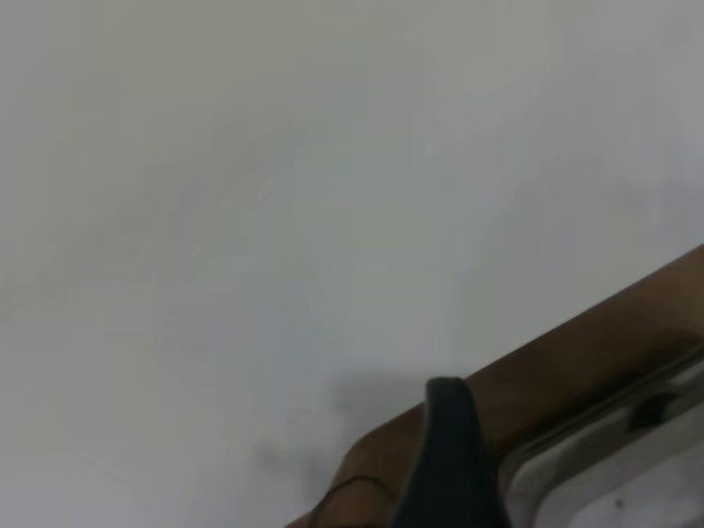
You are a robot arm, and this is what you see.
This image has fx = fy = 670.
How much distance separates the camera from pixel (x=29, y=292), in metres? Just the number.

0.443

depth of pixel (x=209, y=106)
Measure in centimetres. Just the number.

45.4

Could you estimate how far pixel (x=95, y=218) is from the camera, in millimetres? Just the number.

447

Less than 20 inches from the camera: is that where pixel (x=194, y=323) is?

Yes

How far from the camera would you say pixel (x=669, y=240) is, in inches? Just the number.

16.1

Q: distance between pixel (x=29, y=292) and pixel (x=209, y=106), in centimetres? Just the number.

17.0

